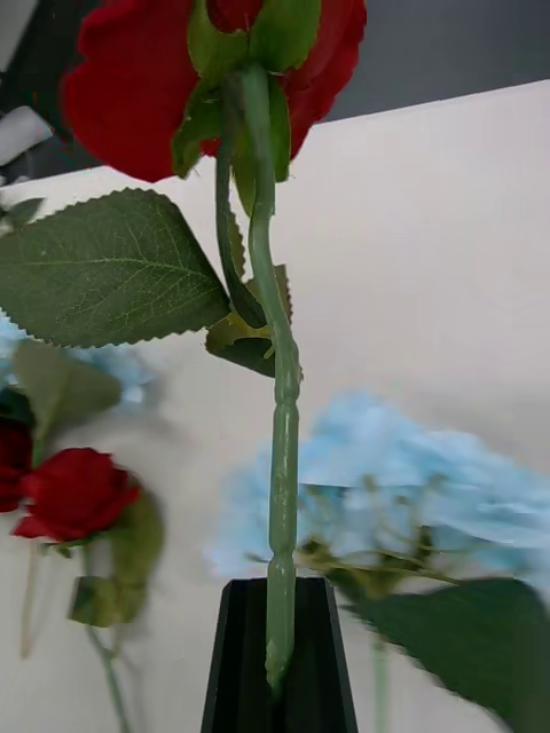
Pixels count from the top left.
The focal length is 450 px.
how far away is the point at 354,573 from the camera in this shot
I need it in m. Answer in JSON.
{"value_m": 0.221}
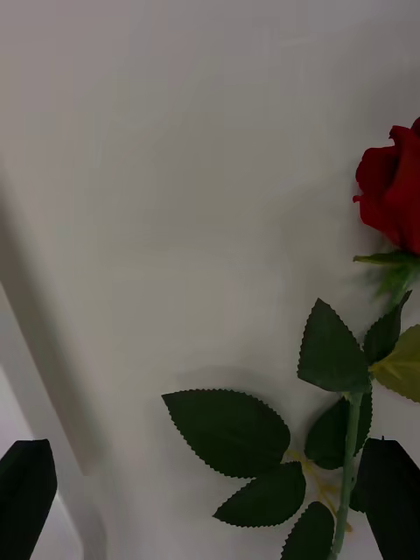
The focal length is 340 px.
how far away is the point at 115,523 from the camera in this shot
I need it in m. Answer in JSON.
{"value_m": 0.219}
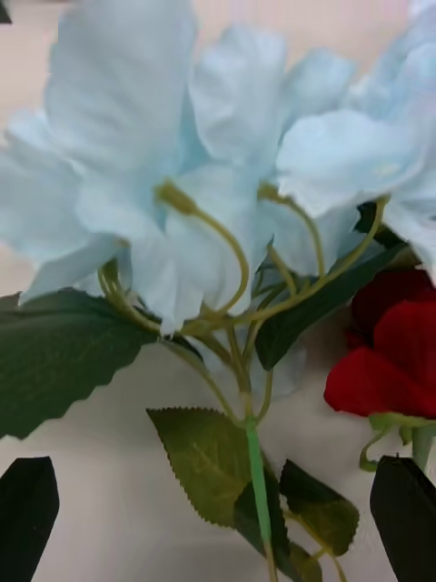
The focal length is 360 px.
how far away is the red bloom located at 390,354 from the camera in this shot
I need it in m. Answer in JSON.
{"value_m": 0.136}
